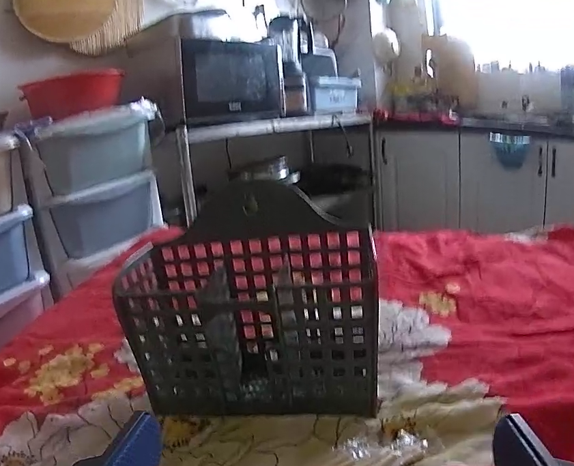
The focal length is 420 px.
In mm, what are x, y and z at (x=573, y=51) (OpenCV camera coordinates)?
(1527, -1100, 1777)

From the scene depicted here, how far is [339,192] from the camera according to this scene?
1880 mm

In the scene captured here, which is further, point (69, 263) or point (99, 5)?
point (99, 5)

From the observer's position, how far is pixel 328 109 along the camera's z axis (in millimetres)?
1764

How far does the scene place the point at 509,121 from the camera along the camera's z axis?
1.66 metres

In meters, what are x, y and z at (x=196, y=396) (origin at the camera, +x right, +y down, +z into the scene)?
(-0.067, 0.114, 0.278)

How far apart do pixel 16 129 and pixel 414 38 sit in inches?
85.04

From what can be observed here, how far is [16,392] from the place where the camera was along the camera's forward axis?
33.1 centimetres

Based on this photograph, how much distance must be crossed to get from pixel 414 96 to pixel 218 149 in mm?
1237

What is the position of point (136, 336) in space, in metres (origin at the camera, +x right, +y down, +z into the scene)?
(-0.105, 0.068, 0.269)

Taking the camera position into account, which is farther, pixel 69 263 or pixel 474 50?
pixel 474 50

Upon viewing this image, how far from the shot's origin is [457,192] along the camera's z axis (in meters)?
1.82

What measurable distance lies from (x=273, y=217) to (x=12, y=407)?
29.1 centimetres

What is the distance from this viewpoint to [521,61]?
198.0 centimetres

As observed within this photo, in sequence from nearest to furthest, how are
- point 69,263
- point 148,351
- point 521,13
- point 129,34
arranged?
point 148,351 → point 69,263 → point 129,34 → point 521,13

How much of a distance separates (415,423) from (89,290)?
1.618 feet

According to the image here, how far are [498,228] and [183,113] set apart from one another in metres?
1.43

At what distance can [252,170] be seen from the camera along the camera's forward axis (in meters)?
1.44

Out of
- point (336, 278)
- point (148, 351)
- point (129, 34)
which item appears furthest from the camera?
point (129, 34)

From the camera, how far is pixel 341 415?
0.26 metres

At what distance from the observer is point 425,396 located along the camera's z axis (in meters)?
0.27

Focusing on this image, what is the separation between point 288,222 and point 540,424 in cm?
22.7

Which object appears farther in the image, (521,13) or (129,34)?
(521,13)
